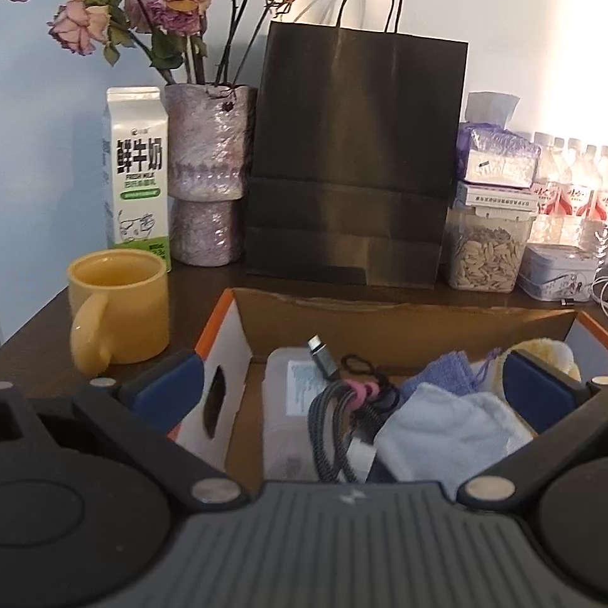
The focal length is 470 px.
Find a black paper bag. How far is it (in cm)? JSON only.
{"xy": [357, 159], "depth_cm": 59.1}
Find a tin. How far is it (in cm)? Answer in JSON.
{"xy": [558, 272], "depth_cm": 61.6}
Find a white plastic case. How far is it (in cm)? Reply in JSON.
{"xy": [288, 384], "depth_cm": 27.7}
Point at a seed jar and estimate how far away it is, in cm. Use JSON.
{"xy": [489, 247], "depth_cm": 61.8}
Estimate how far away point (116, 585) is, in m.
0.04
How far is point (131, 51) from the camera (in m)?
0.63
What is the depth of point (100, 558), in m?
0.04
